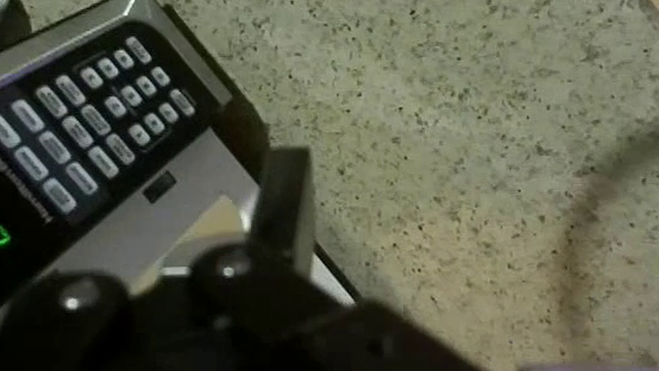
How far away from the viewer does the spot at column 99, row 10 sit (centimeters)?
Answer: The depth is 49.8 centimeters.
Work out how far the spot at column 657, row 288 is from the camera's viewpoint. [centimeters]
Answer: The spot at column 657, row 288 sits about 53.3 centimeters away.
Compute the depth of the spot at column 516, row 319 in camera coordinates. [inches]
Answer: I'd estimate 22.8 inches.
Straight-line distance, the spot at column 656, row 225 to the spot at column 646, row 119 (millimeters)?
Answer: roughly 68 millimeters
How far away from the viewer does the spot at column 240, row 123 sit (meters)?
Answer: 0.585 meters.
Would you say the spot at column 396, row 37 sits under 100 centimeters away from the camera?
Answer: Yes
